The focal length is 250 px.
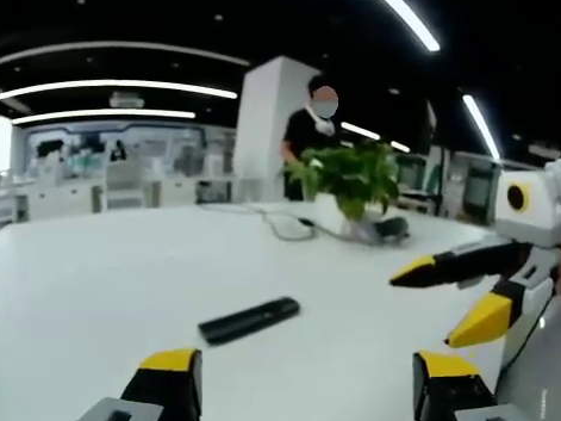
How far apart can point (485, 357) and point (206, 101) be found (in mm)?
4774

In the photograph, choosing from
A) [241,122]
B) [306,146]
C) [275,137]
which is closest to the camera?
[306,146]

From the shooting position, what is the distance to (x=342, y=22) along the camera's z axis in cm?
231.0

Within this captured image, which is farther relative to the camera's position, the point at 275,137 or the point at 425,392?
the point at 275,137

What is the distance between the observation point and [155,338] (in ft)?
0.84

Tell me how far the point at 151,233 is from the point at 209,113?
4.11 metres

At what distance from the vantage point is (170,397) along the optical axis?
6.2cm

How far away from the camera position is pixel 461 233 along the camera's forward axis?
3.255 ft

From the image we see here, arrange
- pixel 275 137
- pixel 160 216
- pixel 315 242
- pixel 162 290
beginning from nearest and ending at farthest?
pixel 162 290 → pixel 315 242 → pixel 160 216 → pixel 275 137

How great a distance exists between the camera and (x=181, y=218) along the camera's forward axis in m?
0.85

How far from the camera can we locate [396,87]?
10.734ft

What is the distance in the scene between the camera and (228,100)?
169.46 inches

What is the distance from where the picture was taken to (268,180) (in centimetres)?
316.6

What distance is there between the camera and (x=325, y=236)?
0.77 metres

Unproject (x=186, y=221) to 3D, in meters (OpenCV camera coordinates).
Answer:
(-0.327, 0.033, 0.833)

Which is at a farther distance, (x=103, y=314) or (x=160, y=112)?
(x=160, y=112)

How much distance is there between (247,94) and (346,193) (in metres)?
3.32

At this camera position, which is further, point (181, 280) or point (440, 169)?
point (440, 169)

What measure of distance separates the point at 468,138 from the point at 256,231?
4553 millimetres

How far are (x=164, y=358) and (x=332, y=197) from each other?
74.4cm

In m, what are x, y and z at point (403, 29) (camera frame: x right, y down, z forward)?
(1.321, -2.147, 2.105)

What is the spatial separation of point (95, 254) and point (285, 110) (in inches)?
117.66

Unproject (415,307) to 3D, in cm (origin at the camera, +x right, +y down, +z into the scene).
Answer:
(22.8, 16.4, 36.4)
